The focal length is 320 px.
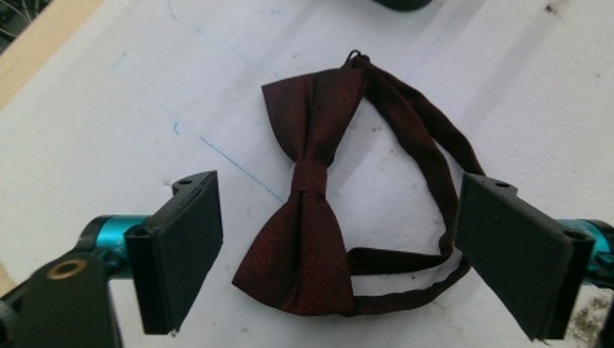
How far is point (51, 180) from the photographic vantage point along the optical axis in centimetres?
19.4

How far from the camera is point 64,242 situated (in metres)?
0.183

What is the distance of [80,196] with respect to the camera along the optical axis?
188 mm

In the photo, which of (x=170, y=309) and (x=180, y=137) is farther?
(x=180, y=137)

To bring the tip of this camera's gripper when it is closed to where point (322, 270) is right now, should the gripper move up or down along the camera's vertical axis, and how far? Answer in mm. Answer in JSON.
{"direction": "down", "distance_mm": 35}

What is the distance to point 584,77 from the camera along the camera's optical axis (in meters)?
0.158

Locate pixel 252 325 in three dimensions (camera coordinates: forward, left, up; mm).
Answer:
(155, 27, -75)

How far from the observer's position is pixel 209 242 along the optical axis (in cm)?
8.7

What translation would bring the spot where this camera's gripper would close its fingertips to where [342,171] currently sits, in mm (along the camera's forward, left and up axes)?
(52, -9, 9)

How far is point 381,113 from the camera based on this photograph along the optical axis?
0.551 ft

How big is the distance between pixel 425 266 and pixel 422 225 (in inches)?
0.77

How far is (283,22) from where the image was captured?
194 millimetres

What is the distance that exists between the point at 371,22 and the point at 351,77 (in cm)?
5.1

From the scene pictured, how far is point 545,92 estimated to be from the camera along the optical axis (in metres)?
0.159

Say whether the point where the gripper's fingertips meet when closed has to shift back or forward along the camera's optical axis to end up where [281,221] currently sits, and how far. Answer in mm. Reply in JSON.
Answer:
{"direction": "forward", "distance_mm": 34}

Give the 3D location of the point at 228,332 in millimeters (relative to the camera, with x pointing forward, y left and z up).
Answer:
(157, 40, -79)

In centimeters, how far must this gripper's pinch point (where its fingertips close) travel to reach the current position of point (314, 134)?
5.0

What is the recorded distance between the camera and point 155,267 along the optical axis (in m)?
0.062

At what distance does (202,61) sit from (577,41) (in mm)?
210

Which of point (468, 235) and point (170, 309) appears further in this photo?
point (468, 235)

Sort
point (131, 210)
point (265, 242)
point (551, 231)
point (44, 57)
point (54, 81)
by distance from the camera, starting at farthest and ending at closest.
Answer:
point (44, 57), point (54, 81), point (131, 210), point (265, 242), point (551, 231)

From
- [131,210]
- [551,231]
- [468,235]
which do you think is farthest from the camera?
[131,210]

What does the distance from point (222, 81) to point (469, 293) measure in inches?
6.88

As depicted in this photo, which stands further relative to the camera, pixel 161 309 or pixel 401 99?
pixel 401 99

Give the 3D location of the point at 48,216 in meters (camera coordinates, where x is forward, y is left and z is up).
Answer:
(0.188, 0.156, -0.026)

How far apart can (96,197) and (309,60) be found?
0.151m

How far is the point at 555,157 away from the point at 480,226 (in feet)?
0.328
